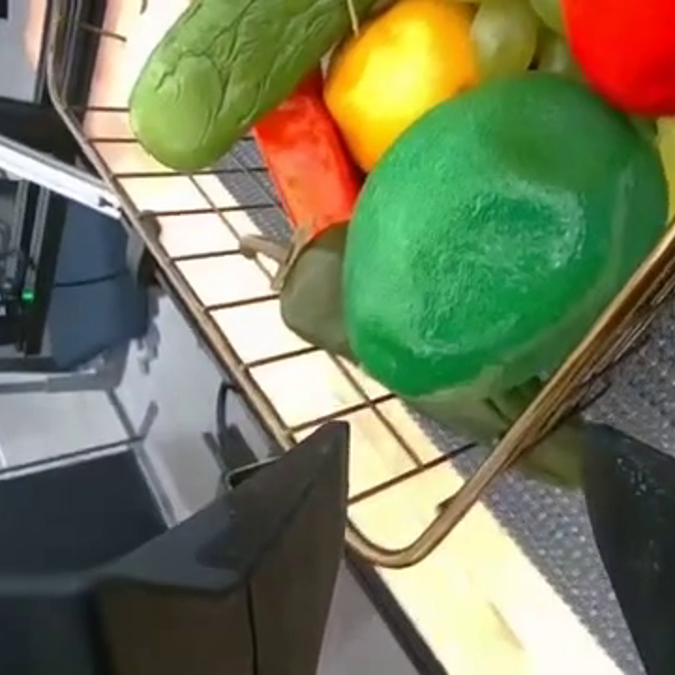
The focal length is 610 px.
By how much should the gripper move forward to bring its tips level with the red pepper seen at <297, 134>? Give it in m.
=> 0.104 m forward.
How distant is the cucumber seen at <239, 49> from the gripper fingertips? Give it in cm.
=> The gap is 11.8 cm.
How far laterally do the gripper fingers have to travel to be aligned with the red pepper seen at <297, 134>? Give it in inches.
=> For the red pepper seen at <297, 134>: 1.8 in left.
